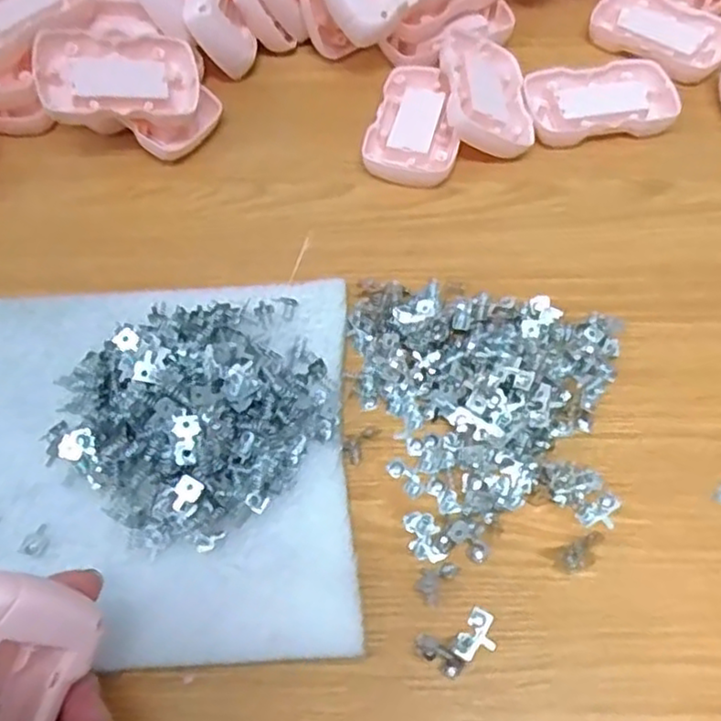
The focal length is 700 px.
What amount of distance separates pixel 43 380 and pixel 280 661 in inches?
7.15

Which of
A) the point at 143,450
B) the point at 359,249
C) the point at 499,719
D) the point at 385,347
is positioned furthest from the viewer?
the point at 359,249

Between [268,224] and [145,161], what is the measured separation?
0.10 metres

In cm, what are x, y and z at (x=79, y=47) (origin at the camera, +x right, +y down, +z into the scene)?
(-16.6, -18.5, 41.6)

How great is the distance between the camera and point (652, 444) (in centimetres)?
33.0

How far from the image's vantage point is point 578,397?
1.100 feet

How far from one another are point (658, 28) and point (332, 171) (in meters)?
0.24

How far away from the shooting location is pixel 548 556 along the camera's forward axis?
303 mm

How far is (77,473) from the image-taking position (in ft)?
1.06

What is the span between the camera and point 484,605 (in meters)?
0.29

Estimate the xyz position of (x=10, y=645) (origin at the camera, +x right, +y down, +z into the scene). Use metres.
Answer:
(-0.118, 0.096, 0.234)

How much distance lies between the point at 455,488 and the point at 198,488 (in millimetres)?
114

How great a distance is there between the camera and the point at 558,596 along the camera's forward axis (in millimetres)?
295

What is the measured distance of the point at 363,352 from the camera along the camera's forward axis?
356 mm

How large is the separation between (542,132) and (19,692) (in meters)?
0.39

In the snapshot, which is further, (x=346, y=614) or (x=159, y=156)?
(x=159, y=156)

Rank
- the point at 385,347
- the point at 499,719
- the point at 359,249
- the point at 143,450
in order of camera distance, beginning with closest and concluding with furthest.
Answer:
the point at 499,719, the point at 143,450, the point at 385,347, the point at 359,249

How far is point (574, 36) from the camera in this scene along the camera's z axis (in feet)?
1.64

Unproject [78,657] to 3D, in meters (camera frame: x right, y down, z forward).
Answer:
(-0.100, 0.105, 0.247)

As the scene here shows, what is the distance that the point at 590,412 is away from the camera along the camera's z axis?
1.103 ft

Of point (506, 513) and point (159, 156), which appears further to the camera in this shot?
point (159, 156)

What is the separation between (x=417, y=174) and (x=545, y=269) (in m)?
0.10
